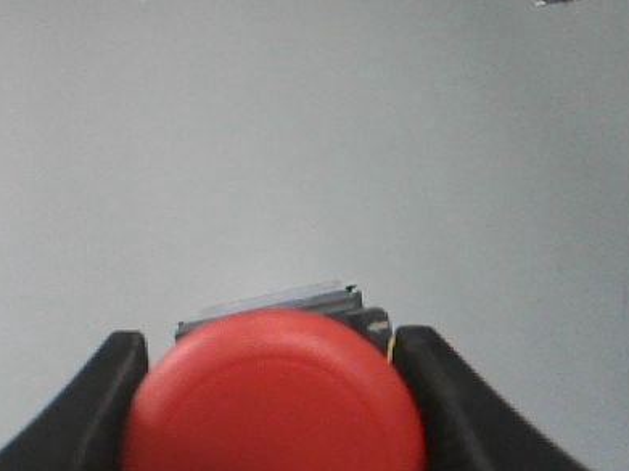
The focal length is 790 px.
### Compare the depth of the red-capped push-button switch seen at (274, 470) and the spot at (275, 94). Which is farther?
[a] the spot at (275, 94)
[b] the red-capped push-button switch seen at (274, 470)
a

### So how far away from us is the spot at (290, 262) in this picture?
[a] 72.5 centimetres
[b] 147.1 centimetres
b

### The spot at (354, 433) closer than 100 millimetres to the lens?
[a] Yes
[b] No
a

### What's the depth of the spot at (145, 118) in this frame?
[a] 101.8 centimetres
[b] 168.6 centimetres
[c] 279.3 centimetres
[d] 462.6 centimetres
b

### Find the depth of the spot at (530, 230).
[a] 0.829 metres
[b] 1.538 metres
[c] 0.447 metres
b

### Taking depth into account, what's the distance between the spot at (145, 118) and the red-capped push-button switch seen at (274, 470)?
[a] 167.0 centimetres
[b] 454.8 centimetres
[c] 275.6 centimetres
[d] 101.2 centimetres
a

